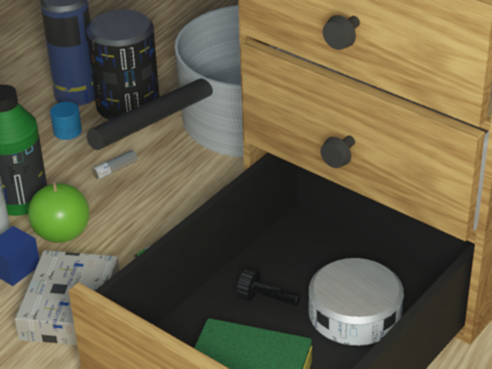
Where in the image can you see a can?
(355, 300)

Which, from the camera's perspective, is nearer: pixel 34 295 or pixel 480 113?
pixel 480 113

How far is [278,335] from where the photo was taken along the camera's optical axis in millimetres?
1043

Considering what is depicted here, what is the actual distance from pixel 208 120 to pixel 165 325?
11.09 inches

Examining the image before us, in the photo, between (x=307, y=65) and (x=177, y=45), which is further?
(x=177, y=45)

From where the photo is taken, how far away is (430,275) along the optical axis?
44.82 inches

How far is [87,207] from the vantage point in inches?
46.89

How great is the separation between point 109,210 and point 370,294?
1.030ft

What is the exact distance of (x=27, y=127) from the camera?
1191 mm

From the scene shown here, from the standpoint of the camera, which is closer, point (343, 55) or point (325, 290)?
point (343, 55)

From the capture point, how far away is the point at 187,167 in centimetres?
129.6

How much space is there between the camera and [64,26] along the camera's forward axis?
4.322 ft

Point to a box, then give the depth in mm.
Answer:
(51, 294), 1105 mm

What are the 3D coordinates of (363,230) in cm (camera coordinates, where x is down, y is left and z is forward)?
(4.5, -11.6, 118.3)

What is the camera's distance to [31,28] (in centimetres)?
153.2

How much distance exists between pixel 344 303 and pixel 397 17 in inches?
10.80

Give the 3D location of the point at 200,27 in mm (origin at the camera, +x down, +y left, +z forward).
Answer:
(-179, 52, 1363)

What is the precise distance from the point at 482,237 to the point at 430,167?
78 millimetres

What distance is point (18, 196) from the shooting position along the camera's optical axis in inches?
48.18
